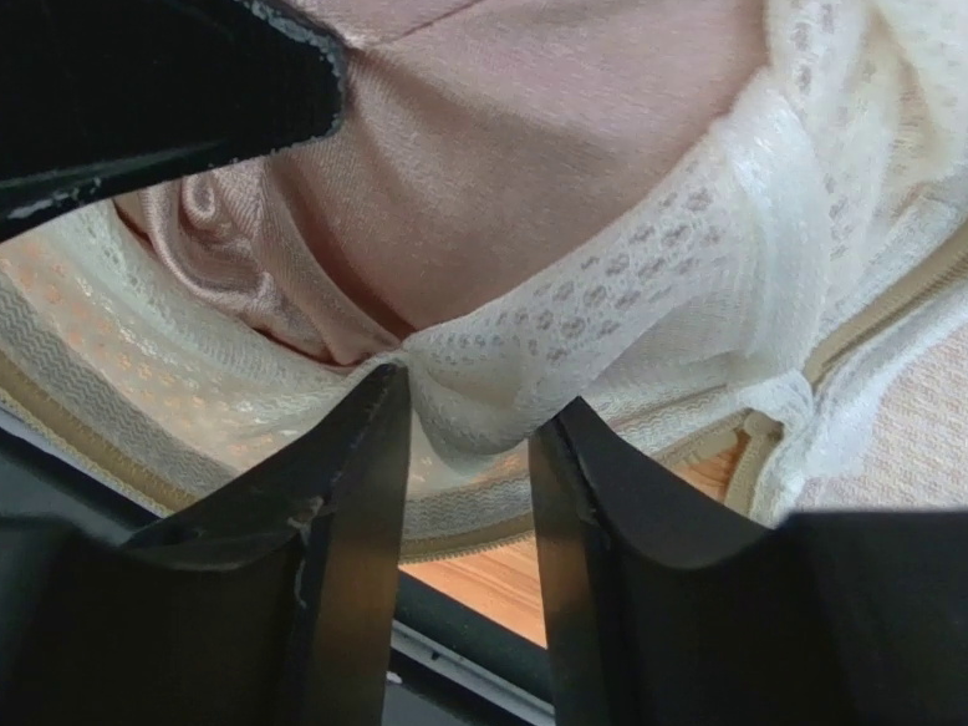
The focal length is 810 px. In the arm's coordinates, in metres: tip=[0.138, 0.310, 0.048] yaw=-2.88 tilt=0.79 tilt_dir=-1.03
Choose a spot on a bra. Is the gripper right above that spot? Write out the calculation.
Bra: pixel (507, 61)
Going straight down, the gripper lands at: (466, 392)
Gap right in the picture ~ 0.019 m
Gap up in the picture ~ 0.052 m
Picture right, in the arm's axes = (cos(yaw), sin(yaw)) = (cos(-2.88), sin(-2.88)) = (-0.966, -0.259)
Picture up, in the arm's axes = (-sin(yaw), cos(yaw)) = (0.259, -0.966)
Move = gap right * picture right + gap up * picture up = 0.019 * (-0.966, -0.259) + 0.052 * (0.259, -0.966) = (-0.005, -0.055) m
New position = tip + move = (0.138, 0.310) + (-0.005, -0.055) = (0.133, 0.255) m
Length of the move = sqrt((-0.005)**2 + (-0.055)**2) = 0.055 m
Lined up (within 0.02 m)? 0.055 >= 0.02, so no
